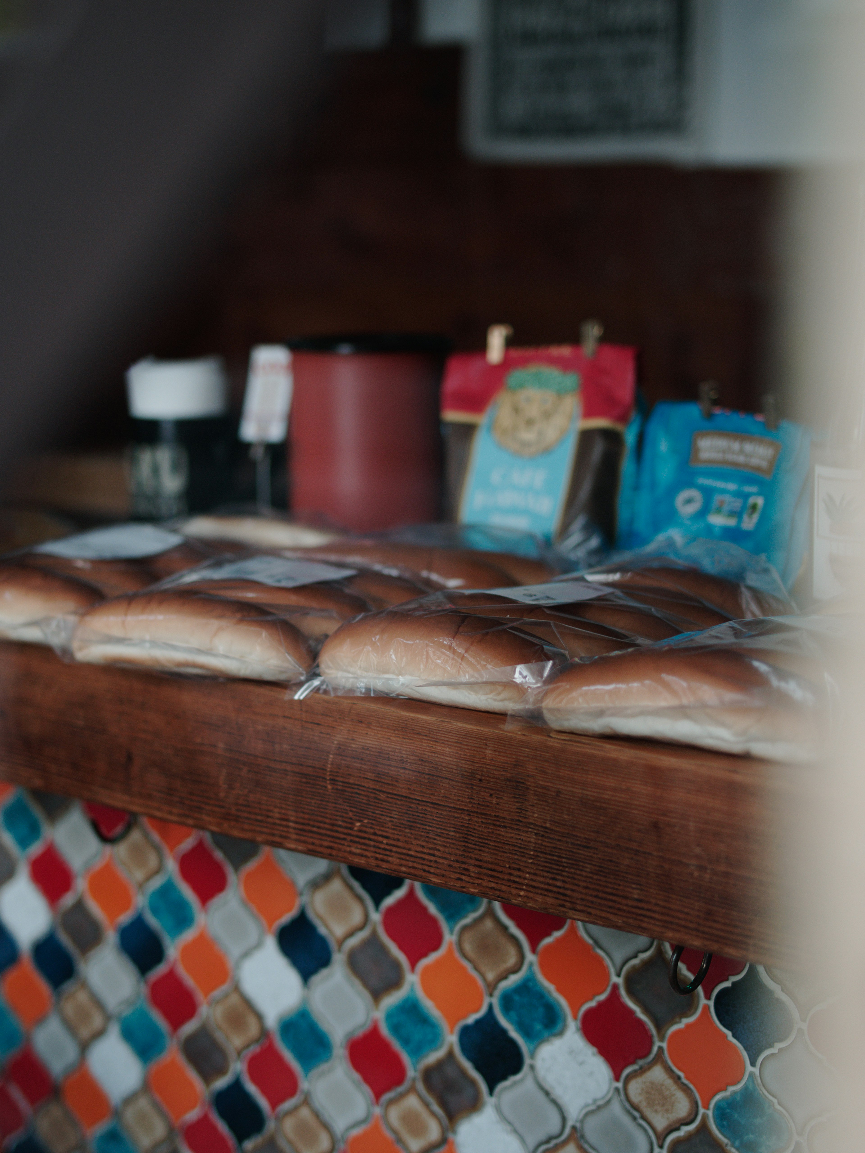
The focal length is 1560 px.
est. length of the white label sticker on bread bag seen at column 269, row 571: 11.6 cm
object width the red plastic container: 11.3 cm
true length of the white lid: 8.4 cm
